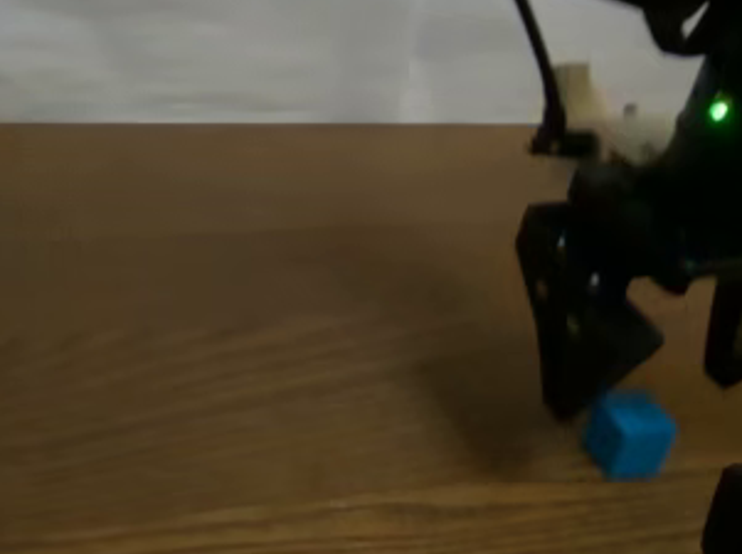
Does the blue cube located at column 629, row 437 measure less than 20 mm in width? Write 1 for yes and 0 for no.
0
Which way does the blue cube located at column 629, row 437 need to move, left or right, to be horizontally centred in the photo?
left
